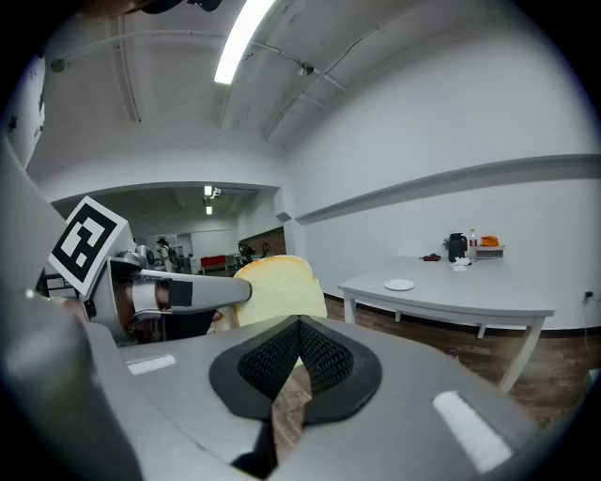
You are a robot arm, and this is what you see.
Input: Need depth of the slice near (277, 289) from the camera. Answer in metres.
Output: 0.17 metres
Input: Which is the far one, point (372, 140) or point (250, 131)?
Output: Point (250, 131)
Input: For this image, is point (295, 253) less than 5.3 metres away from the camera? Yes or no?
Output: Yes
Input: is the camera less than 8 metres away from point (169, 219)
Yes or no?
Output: Yes
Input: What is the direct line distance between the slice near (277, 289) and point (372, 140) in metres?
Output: 1.69 metres
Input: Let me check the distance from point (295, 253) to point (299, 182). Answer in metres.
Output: 1.19 metres
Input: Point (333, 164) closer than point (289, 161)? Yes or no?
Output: Yes
